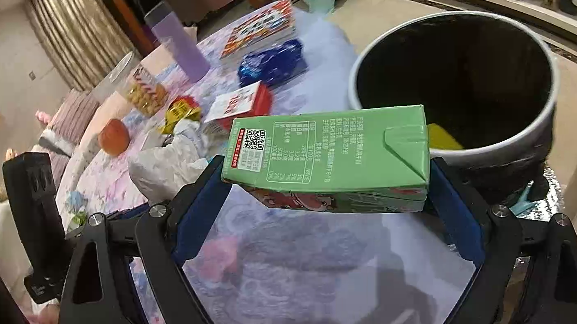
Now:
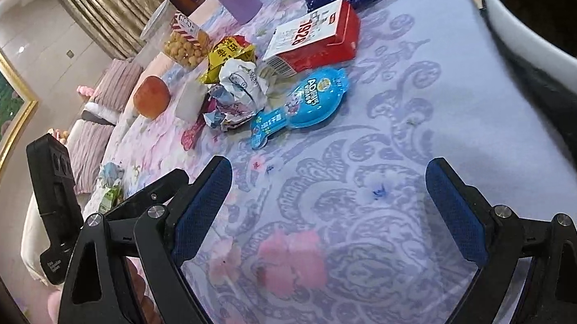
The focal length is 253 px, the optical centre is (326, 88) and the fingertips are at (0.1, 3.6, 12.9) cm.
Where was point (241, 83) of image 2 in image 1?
[189, 139]
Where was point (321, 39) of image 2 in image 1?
[242, 112]
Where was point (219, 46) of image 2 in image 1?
[174, 106]
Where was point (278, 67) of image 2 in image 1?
[215, 128]
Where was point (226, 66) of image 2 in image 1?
[179, 125]
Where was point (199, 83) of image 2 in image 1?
[157, 133]
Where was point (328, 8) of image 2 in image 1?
[250, 88]
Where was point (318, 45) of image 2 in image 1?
[240, 116]
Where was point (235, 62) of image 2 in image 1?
[185, 121]
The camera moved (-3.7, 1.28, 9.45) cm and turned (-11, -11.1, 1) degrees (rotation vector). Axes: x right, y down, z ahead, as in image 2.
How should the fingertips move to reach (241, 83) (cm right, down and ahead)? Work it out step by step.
Same point in image 1: (189, 139)
Lens distortion: too large to triangulate
Depth by eye ≈ 22.4 cm
Right of the camera ≈ -7.9 cm
Down from the camera ≈ -0.4 cm
Offset = (right, down, depth) - fingertips = (-7.9, -0.4, 22.4) - (0.1, 3.6, 12.9) = (-8.0, -4.0, 9.5) cm
Between the fingers? no
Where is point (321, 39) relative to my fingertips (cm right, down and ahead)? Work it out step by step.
Same point in image 1: (242, 112)
Lens distortion: too large to triangulate
Depth by eye ≈ 19.4 cm
Right of the camera = (x - centre x) * depth / focal length = (321 - 326) * 19.4 / 253 = -0.4 cm
Down from the camera = (y - centre y) * depth / focal length = (39 - 88) * 19.4 / 253 = -3.8 cm
Offset = (right, down, depth) - fingertips = (-0.4, -3.8, 19.4) - (0.1, 3.6, 12.9) = (-0.5, -7.4, 6.5) cm
Between the fingers? no
